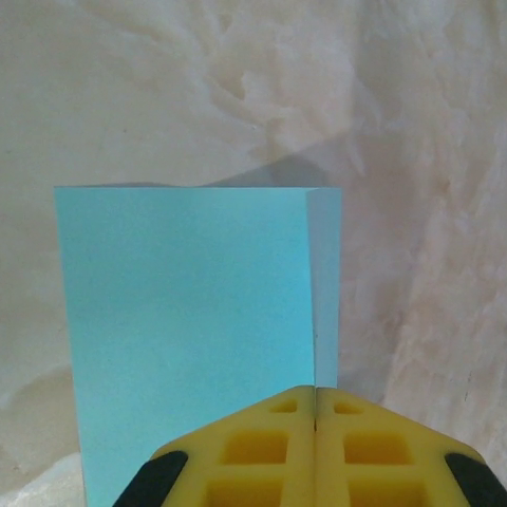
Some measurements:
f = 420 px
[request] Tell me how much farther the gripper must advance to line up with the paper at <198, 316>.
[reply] About 3.0 centimetres.
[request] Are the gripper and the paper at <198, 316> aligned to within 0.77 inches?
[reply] Nope
